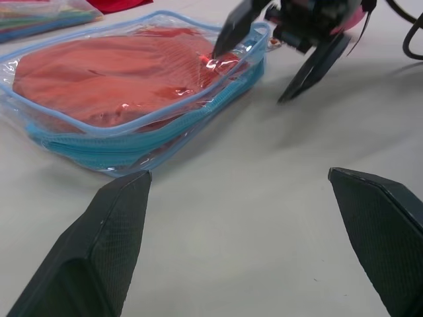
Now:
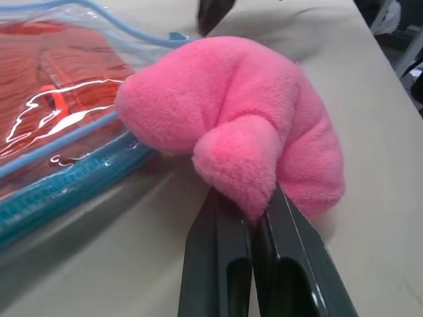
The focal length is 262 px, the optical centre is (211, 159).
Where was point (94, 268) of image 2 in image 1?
[191, 161]
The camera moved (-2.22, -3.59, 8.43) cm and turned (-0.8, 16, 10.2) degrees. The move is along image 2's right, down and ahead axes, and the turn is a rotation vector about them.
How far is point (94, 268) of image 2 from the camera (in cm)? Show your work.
In image 1: (191, 161)
Lens distortion: small
With the camera's turn undone = (191, 161) rotated by (0.8, -16, -10.2) degrees = (115, 168)
Parallax in y = 168 - 268 = -100 px
Pixels from centre = 168 - 159 = 9 px
Depth = (focal length · move down - pixels from centre · move ahead) / parallax = (262 · (-3.59) - 9 · 8.43) / (-100) = (-940.58 - 75.87) / (-100) = -1016.45 / (-100) = 10.2 cm
